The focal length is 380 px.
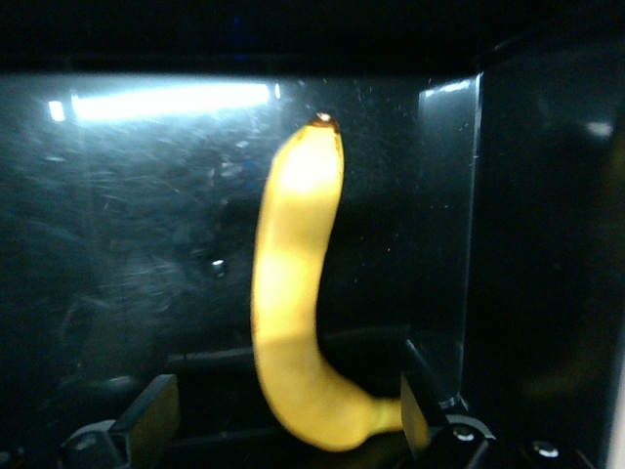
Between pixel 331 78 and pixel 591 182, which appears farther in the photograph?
pixel 331 78

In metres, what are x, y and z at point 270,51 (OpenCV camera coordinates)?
(-0.022, -0.092, 0.185)

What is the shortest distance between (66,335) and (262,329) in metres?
0.111

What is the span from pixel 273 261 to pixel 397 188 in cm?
8.5

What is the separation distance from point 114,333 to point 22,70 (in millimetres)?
137

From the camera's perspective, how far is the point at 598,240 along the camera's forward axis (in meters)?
0.154

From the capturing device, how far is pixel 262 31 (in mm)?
166

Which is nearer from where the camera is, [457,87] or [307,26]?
[307,26]

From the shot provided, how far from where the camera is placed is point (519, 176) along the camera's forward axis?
0.190m

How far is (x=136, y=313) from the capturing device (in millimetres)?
209

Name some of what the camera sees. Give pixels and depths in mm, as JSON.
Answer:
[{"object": "long curved yellow banana", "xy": [293, 292], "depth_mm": 184}]

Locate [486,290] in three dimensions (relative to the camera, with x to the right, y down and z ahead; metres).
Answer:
(0.101, 0.031, 0.222)

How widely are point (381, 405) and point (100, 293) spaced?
17.4 centimetres

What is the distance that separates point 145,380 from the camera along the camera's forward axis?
21.7 cm

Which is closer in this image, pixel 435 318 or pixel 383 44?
pixel 383 44

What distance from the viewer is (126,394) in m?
0.217

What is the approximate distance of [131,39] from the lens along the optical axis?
0.166 metres

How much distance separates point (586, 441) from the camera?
172 mm
